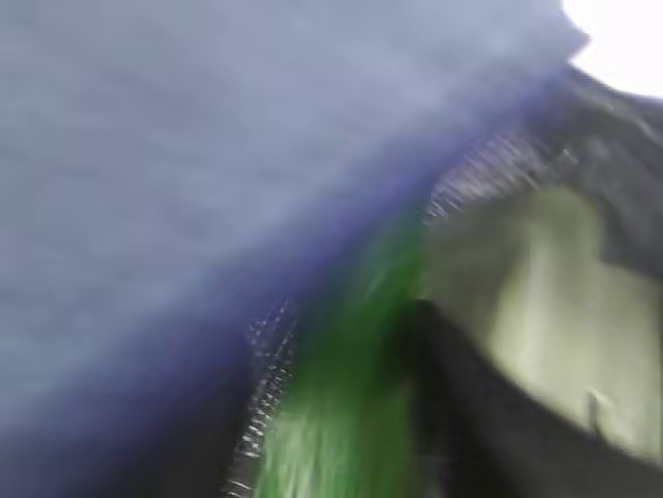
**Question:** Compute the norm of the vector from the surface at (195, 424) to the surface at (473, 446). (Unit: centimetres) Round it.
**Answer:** 4cm

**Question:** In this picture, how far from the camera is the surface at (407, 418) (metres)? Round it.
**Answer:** 0.11m

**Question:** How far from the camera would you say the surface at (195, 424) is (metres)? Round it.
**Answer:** 0.07m

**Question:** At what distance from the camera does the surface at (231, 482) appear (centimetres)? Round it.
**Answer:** 10cm

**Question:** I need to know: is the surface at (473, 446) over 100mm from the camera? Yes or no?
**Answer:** no

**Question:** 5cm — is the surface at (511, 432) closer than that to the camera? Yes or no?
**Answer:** no

